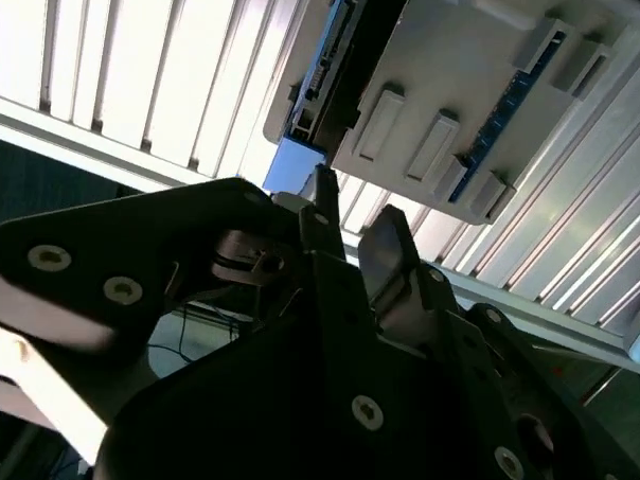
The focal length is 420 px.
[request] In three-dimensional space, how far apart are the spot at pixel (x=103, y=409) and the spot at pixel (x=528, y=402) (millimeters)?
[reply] 95 mm
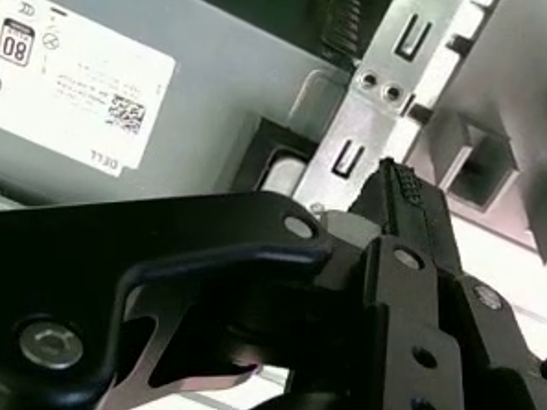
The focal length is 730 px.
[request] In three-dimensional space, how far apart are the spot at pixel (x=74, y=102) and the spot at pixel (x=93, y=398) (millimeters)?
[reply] 155 mm
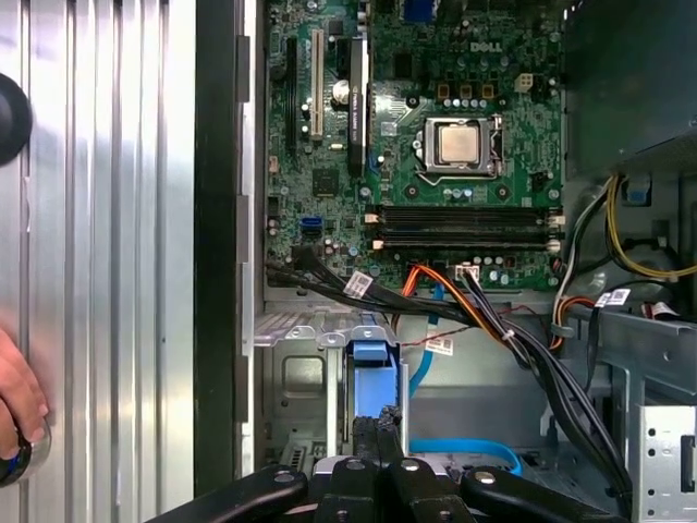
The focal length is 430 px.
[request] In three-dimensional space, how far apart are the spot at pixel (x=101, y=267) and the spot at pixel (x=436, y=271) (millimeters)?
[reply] 286 mm
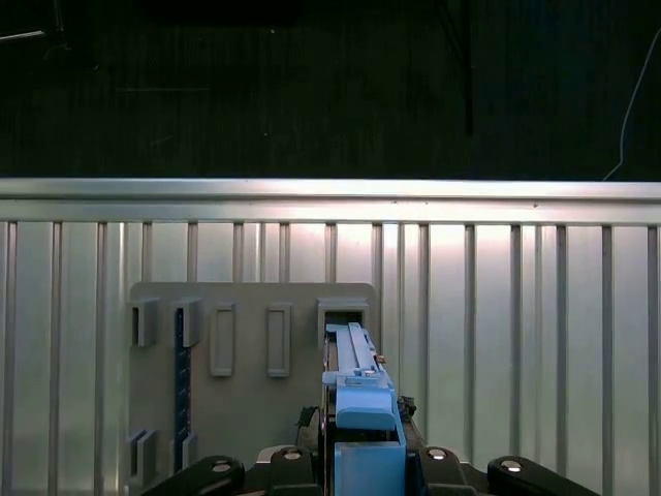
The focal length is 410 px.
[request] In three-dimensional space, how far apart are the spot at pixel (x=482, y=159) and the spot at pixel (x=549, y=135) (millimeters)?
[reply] 216 mm
